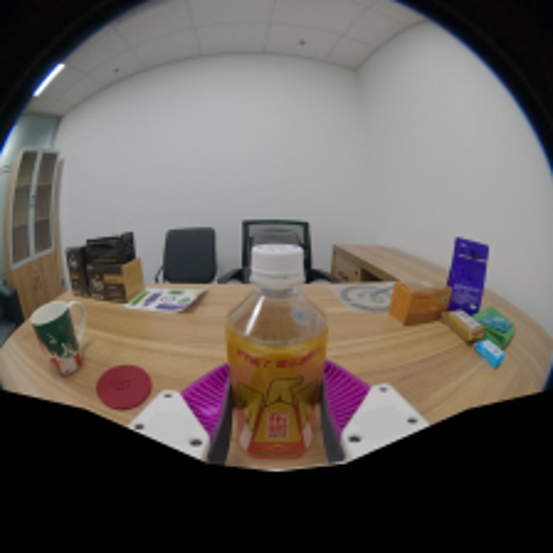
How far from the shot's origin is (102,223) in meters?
1.373

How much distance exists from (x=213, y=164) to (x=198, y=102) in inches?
24.55

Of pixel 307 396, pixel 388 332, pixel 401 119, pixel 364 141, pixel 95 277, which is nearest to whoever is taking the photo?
pixel 307 396

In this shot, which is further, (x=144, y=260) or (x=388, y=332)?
(x=144, y=260)

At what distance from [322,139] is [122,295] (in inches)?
66.84

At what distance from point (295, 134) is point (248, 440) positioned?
1.784m

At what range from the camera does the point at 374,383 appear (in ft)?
0.788

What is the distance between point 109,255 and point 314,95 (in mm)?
1888

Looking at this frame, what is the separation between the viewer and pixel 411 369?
0.257 metres

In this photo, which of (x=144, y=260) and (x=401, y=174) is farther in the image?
(x=144, y=260)

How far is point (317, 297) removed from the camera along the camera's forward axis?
0.529 metres

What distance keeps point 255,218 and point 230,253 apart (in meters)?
0.322

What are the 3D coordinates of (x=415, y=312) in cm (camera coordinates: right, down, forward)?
(28.4, 7.6, 37.2)

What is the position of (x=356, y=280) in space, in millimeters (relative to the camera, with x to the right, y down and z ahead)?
(399, 25, 1045)

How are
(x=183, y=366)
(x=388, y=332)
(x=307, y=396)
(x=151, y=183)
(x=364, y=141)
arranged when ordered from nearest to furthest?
(x=307, y=396) → (x=183, y=366) → (x=388, y=332) → (x=151, y=183) → (x=364, y=141)

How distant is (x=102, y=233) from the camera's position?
54.99 inches

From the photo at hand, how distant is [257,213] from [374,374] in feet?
4.797

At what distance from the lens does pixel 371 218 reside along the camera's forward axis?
163.7 centimetres

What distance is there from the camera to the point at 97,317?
34.6 centimetres

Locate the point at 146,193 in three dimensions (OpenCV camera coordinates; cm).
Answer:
(-103.7, -64.5, 138.7)

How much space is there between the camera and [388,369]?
26.5 cm

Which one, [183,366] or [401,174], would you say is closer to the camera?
[183,366]

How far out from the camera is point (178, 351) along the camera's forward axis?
0.294 m
